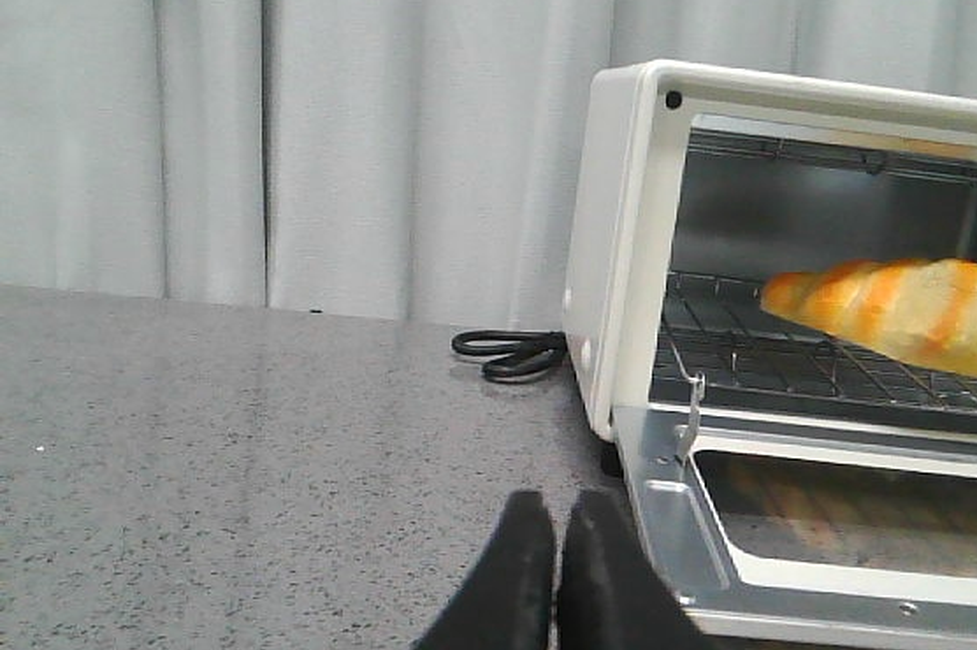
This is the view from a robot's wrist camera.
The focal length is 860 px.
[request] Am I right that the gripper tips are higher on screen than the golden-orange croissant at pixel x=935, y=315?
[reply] no
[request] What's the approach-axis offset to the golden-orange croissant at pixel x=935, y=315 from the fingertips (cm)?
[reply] 27.8
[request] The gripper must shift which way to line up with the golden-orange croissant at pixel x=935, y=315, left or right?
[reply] right
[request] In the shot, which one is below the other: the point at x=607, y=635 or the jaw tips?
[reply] the point at x=607, y=635
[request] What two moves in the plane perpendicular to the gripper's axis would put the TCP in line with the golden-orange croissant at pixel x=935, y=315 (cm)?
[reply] right by 17.7; down by 7.4
